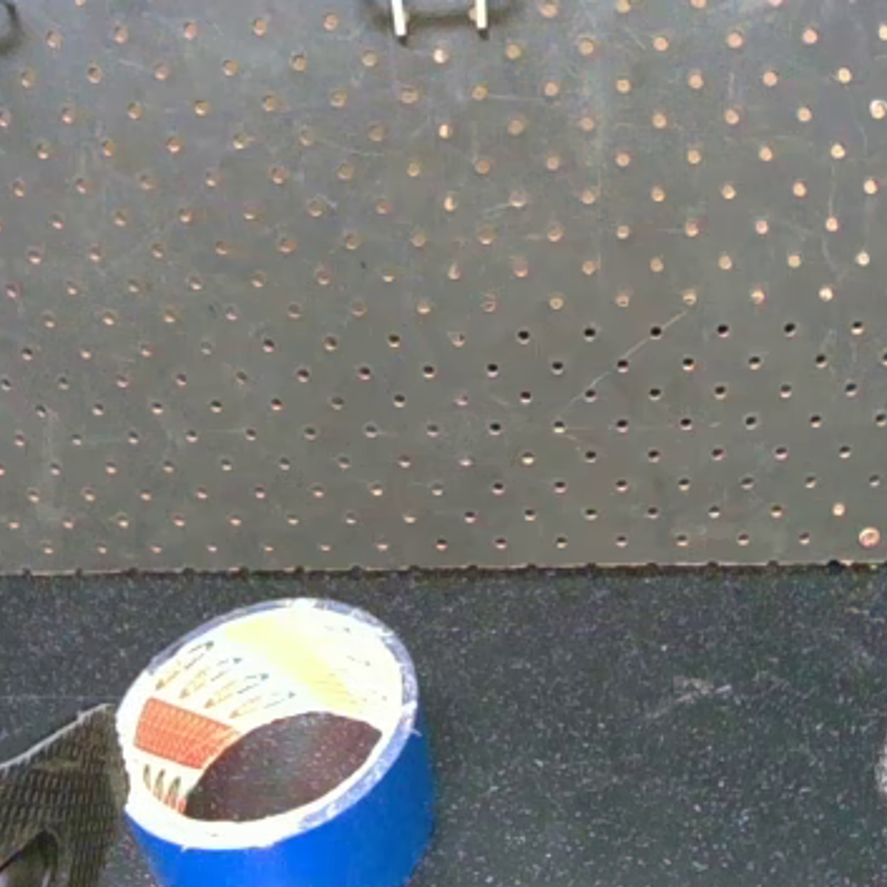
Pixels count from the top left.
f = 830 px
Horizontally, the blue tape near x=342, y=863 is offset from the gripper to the left.
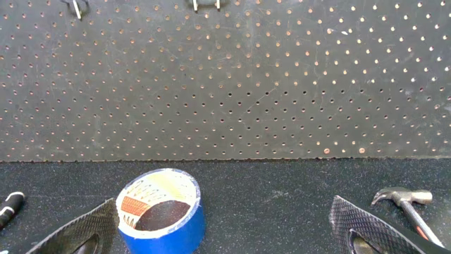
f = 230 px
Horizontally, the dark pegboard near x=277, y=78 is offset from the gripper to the right.
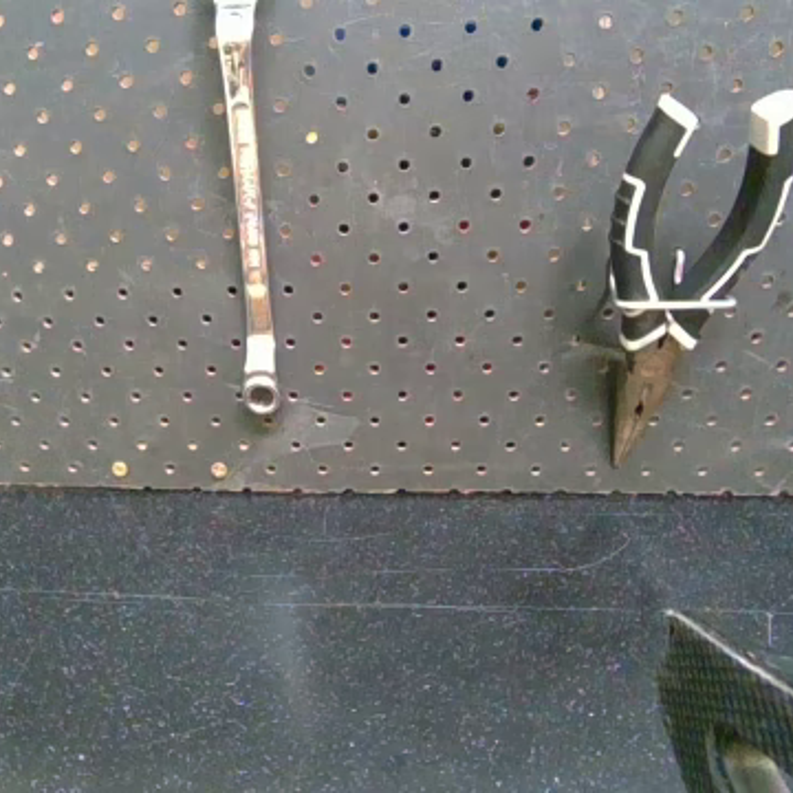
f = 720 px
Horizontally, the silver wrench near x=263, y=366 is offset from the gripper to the left.
